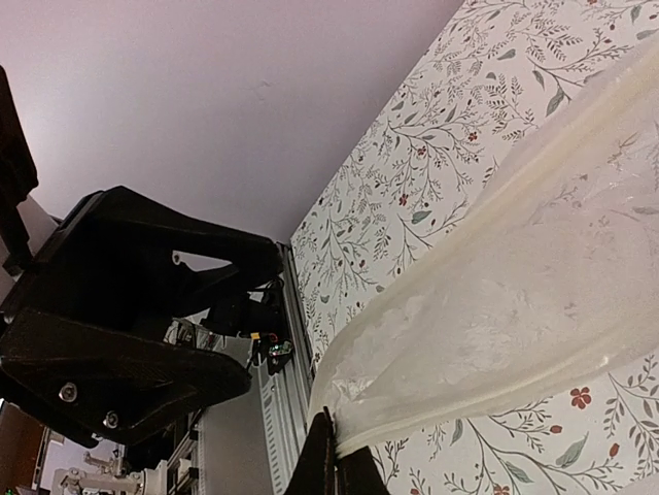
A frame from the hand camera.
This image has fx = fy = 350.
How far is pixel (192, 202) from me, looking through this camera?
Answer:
27.5 inches, roughly.
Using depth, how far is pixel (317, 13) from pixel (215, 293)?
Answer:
~23.4 inches
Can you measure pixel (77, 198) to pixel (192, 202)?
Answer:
Close to 10.7 inches.
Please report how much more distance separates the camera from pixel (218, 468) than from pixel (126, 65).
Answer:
by 4.2 inches
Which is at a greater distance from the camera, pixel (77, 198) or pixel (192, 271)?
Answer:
Farther: pixel (77, 198)
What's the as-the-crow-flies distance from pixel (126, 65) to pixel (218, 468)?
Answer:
The distance is about 32.5 inches.
